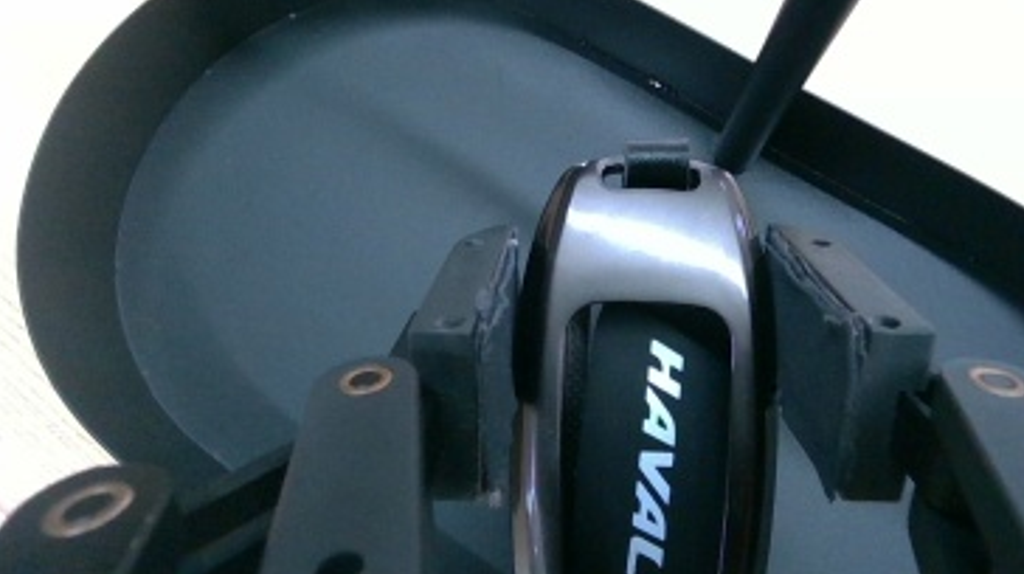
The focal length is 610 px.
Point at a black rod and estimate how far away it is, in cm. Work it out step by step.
Pixel: (817, 29)
Edge pixels: (781, 9), (831, 42)
Size in the image = sqrt((831 - 781)**2 + (42 - 9)**2) = 60 px
Real size ~ 1.1 cm
Distance = focal length * real size / size in the image = 610 * 1.1 / 60 = 11.2 cm
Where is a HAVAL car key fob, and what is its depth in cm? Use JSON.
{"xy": [642, 367], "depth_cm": 8.5}
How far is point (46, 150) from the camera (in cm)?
14.5
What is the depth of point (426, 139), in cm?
17.9
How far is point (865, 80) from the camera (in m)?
0.190
